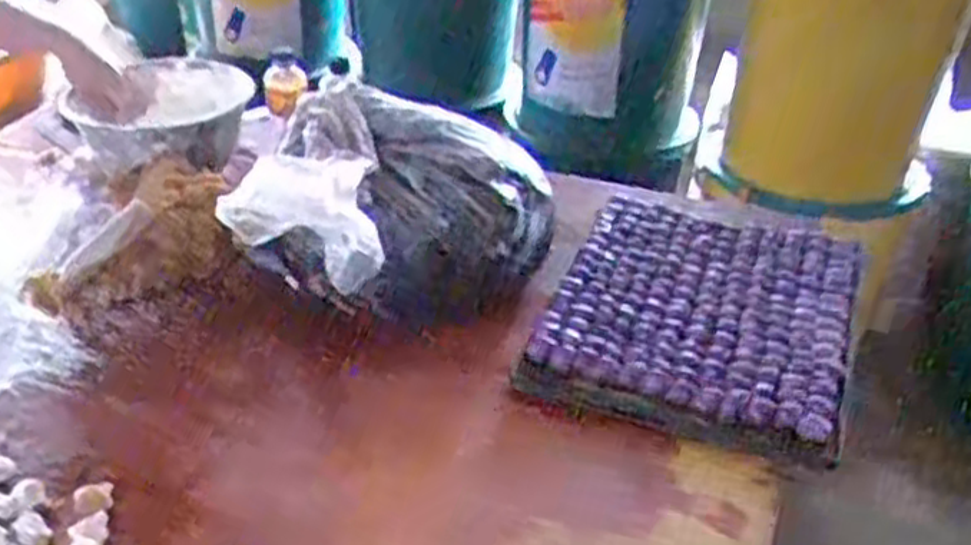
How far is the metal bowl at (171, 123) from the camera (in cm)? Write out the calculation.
Opposite edges: (56, 105), (254, 95)
Real span: about 28.1 cm
Apparent span = sqrt((254 - 56)^2 + (105 - 95)^2) = 198 px
Focal length: about 970 px
Depth = focal length * real span / apparent span = 970 * 28.1 / 198 = 137.7 cm
